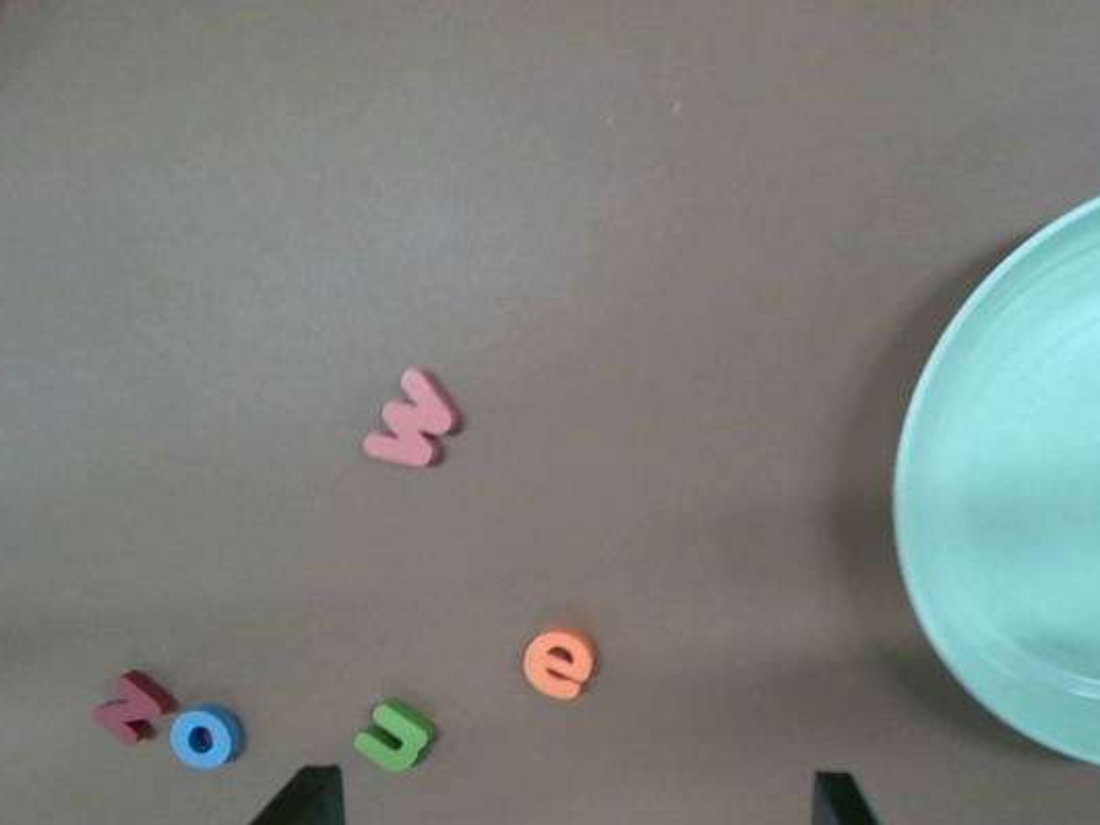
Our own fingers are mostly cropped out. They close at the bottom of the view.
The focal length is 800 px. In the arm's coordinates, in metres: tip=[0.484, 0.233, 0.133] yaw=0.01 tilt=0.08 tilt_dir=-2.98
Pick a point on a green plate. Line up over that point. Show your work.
Green plate: pixel (1094, 474)
Where the gripper would land: (637, 608)
Offset right in the image ≈ 0.161 m
Offset up in the image ≈ 0.051 m
Image right, in the arm's axes = (cos(yaw), sin(yaw)) = (cos(0.01), sin(0.01)) = (1.000, 0.010)
Image up, in the arm's axes = (-sin(yaw), cos(yaw)) = (-0.010, 1.000)
Move = offset right × image right + offset up × image up = 0.161 × (1.000, 0.010) + 0.051 × (-0.010, 1.000) = (0.160, 0.053) m
Goal = tip + move = (0.484, 0.233) + (0.160, 0.053) = (0.644, 0.286) m
Length of the move = √(0.160² + 0.053²) = 0.169 m
Already lined up (within 0.02 m)? 0.169 ≥ 0.02, so no
